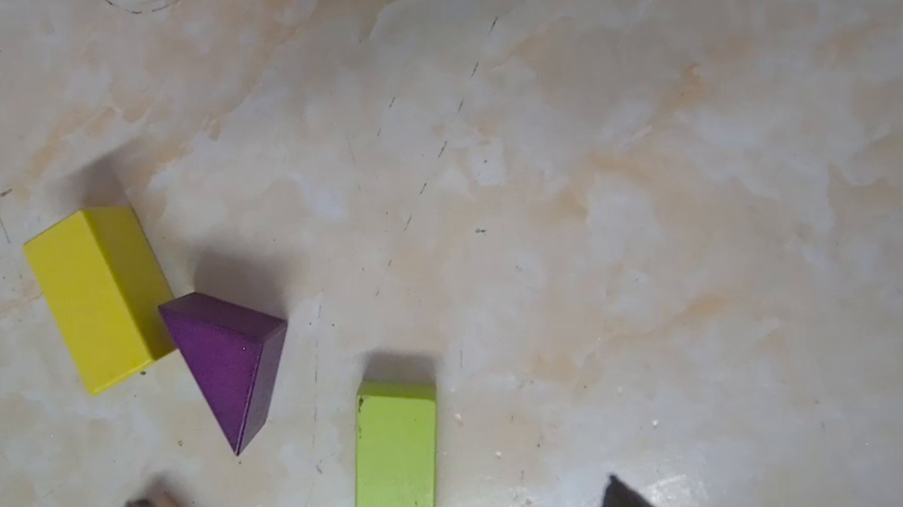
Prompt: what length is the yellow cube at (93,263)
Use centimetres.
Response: The longest measurement of the yellow cube at (93,263) is around 5.9 cm.

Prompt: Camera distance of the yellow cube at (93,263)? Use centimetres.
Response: The estimated depth of the yellow cube at (93,263) from the camera is 19.5 cm.

